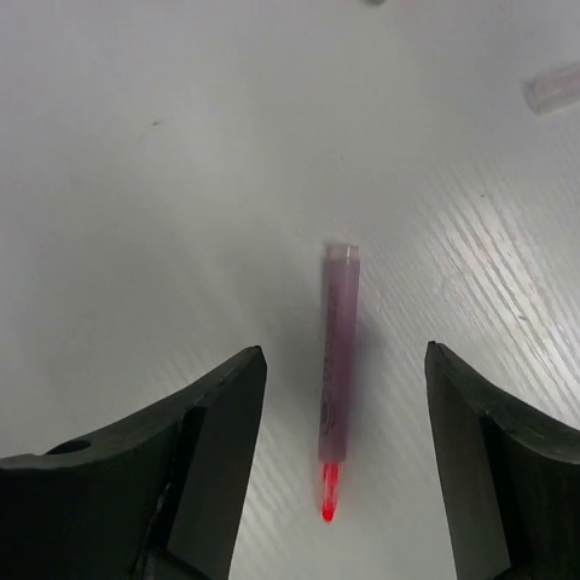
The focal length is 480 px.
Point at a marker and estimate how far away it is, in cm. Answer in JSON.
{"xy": [341, 265], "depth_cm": 18.3}
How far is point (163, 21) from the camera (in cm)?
17.5
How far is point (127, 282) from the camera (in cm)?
18.1
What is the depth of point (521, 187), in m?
0.18
